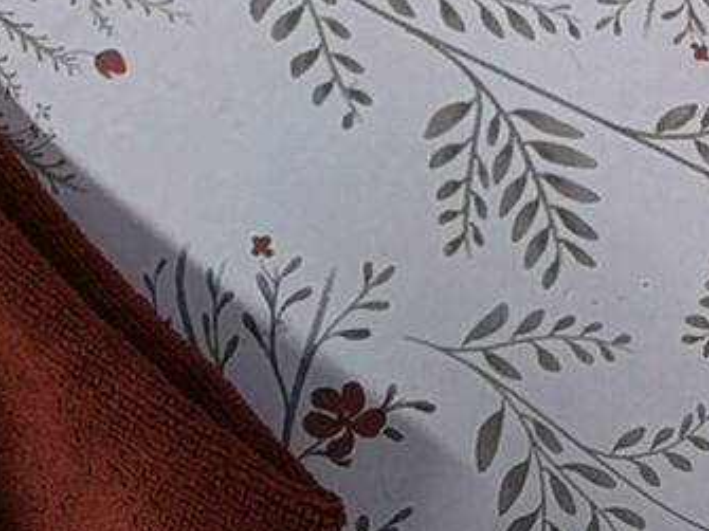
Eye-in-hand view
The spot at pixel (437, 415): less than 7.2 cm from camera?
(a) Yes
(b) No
b
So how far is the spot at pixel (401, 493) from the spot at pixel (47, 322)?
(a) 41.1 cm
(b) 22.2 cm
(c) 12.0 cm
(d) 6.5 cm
d
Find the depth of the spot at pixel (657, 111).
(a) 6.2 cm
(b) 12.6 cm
b
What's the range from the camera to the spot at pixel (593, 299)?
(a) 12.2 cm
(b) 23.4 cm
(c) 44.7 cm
a
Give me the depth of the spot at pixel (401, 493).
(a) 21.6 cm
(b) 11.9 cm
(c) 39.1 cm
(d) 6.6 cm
b
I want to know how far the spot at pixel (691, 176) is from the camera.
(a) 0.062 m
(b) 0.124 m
b
